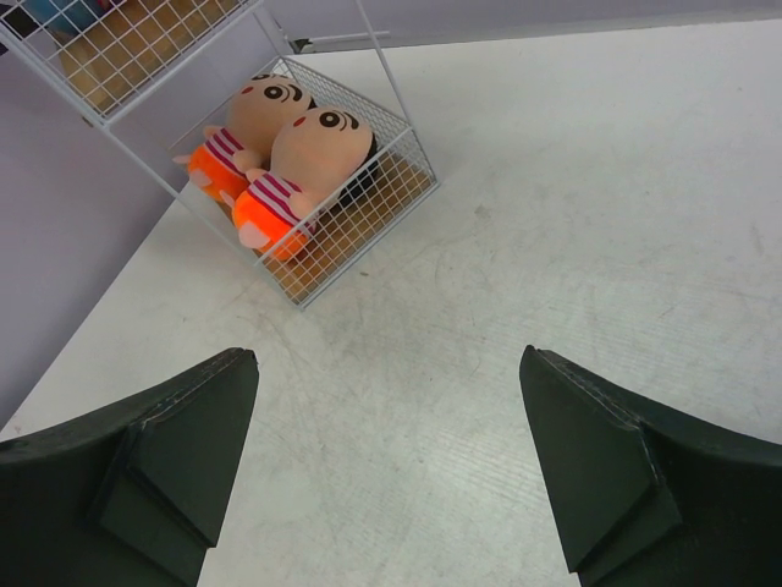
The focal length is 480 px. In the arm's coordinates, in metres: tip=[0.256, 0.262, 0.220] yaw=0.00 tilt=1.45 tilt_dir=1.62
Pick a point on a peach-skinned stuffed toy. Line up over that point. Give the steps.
Peach-skinned stuffed toy: at (319, 149)
Where the gripper would land: (525, 486)
Offset right in the image ≈ -0.129 m
Offset up in the image ≈ 0.294 m
Image right, in the arm's axes = (cos(yaw), sin(yaw)) = (cos(0.00), sin(0.00)) = (1.000, 0.000)
Image up, in the arm's axes = (-sin(yaw), cos(yaw)) = (0.000, 1.000)
Move = offset right * image right + offset up * image up = -0.129 * (1.000, 0.000) + 0.294 * (0.000, 1.000) = (-0.129, 0.294) m
Goal = tip + move = (0.256, 0.262) + (-0.129, 0.294) = (0.127, 0.556) m
Length of the move = sqrt((-0.129)^2 + 0.294^2) = 0.321 m
Lined up before the move (within 0.02 m)? 0.321 >= 0.02, so no
